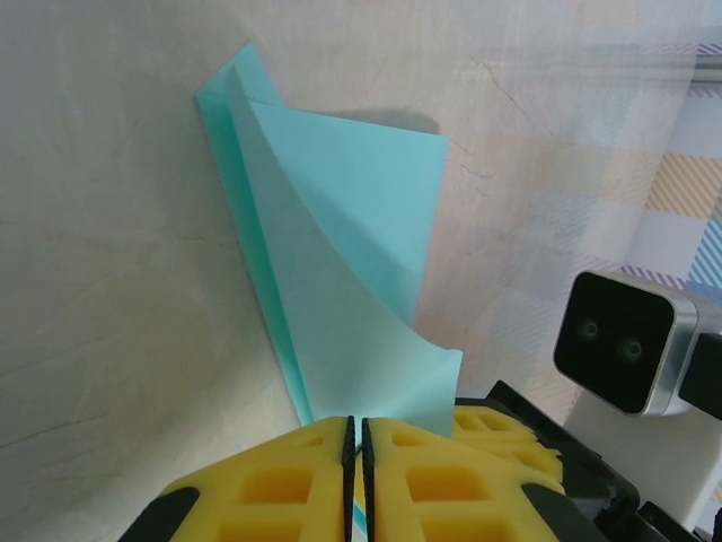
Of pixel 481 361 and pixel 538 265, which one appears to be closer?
pixel 481 361

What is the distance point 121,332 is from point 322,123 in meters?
0.056

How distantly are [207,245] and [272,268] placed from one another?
1.4cm

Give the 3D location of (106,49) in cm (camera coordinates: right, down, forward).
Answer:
(-3.4, -3.1, 6.0)

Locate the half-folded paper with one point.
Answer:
(350,260)

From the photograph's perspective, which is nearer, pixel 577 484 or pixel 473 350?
pixel 577 484

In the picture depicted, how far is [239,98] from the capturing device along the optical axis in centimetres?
7.6

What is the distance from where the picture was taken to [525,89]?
17.4 cm

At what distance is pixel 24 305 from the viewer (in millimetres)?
62

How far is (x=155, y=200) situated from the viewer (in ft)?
0.236

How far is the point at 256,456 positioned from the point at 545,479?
0.045 metres

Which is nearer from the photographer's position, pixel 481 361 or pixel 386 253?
pixel 386 253

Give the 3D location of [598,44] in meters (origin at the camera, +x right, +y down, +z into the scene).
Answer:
(0.128, -0.120, 0.230)

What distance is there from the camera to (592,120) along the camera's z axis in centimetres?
26.6

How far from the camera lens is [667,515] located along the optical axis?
0.456 ft

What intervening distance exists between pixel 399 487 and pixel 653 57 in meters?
0.427

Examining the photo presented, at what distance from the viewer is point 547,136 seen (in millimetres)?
210

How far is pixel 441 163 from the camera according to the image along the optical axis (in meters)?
0.137
